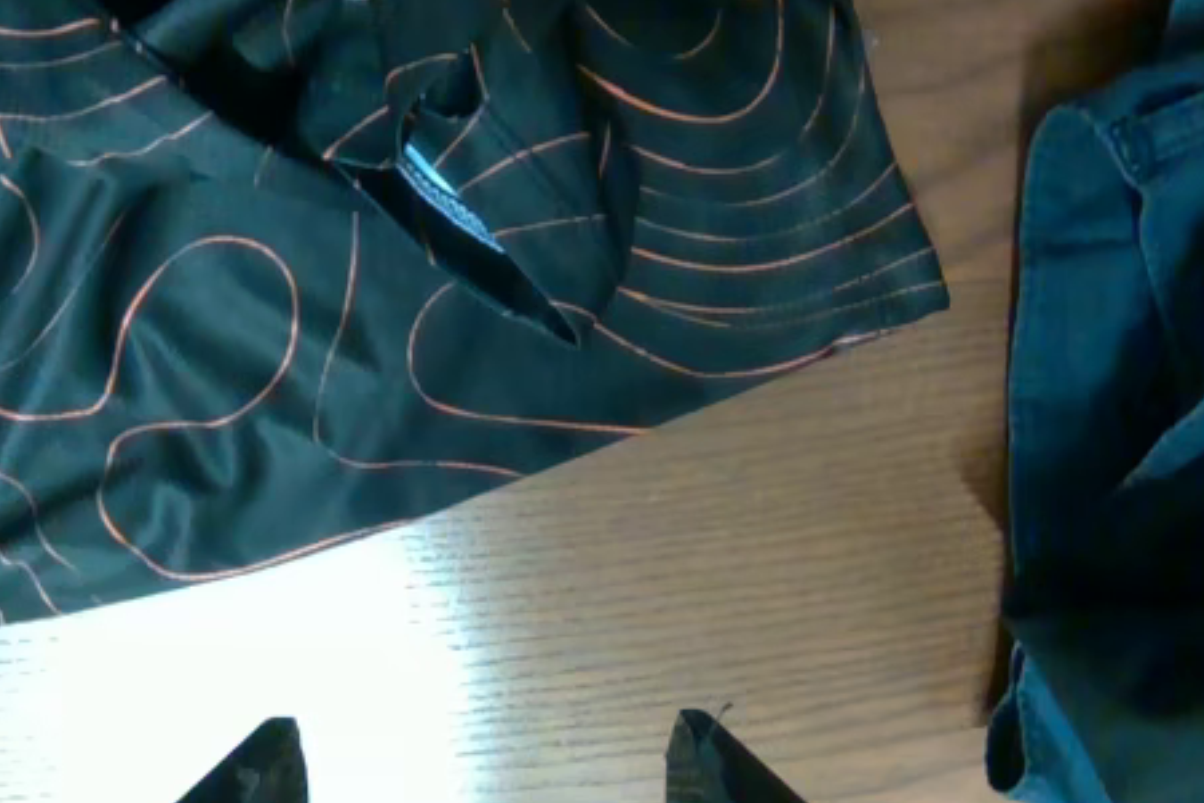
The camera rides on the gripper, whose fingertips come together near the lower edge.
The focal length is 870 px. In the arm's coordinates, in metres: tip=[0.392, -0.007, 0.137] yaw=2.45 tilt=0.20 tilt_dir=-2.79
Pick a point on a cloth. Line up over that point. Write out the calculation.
Cloth: at (1170, 718)
Going straight down, the gripper lands at: (430, 452)
Error right in the picture ~ 0.165 m
Error up in the picture ~ -0.047 m
Picture right, in the arm's axes = (cos(yaw), sin(yaw)) = (cos(2.45), sin(2.45)) = (-0.770, 0.638)
Picture up, in the arm's axes = (-sin(yaw), cos(yaw)) = (-0.638, -0.770)
Move = error right * picture right + error up * picture up = 0.165 * (-0.770, 0.638) + (-0.047) * (-0.638, -0.770) = (-0.097, 0.141) m
Target = tip + move = (0.392, -0.007) + (-0.097, 0.141) = (0.295, 0.134) m
Distance to move = sqrt((-0.097)**2 + 0.141**2) = 0.171 m
Lined up before the move (within 0.02 m)? 0.171 >= 0.02, so no
